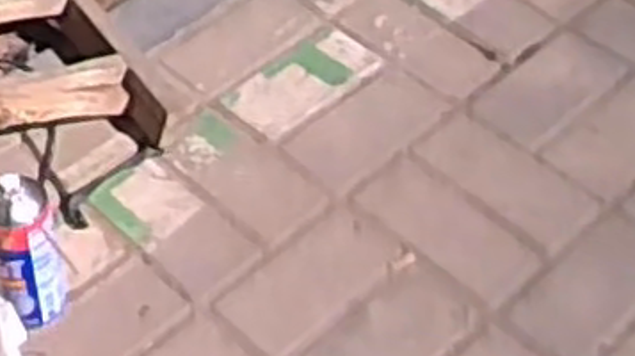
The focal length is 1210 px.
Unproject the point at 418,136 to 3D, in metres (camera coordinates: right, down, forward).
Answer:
(0.106, -0.044, 1.290)

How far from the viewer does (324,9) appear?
1.429 metres

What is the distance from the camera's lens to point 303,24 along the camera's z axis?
1404mm

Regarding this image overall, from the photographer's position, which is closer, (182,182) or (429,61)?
(182,182)

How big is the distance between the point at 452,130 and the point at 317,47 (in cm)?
19.9

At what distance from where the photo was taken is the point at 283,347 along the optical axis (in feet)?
3.758

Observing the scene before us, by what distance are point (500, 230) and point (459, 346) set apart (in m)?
0.123

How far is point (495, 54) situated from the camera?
140.1cm

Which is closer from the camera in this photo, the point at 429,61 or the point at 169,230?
the point at 169,230

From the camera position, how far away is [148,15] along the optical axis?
4.661ft

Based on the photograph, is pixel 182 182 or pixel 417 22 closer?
pixel 182 182

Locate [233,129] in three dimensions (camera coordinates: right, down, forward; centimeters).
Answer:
(-9.1, -5.3, 131.8)

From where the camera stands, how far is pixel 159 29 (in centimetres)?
139.6

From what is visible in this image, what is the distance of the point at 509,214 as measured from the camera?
4.009 feet

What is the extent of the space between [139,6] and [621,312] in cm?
65.3

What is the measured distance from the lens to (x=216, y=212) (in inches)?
48.79

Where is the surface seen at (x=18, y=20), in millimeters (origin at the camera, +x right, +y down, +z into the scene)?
(-338, -178, 1346)

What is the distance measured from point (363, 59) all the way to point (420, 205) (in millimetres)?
192

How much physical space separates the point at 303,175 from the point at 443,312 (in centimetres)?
20.9

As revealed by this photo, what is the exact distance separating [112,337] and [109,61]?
1.060 ft

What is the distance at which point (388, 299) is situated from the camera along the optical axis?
1204 mm
